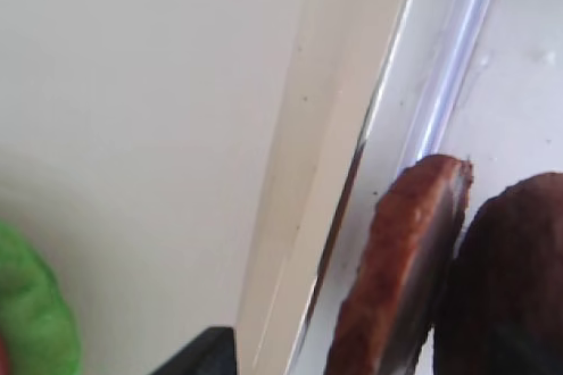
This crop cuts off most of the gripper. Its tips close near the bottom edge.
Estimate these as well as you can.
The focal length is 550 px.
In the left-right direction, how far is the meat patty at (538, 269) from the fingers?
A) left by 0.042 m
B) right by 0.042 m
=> B)
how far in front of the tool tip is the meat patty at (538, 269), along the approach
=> 0.017 m
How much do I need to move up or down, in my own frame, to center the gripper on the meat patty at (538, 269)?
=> up by 0.015 m
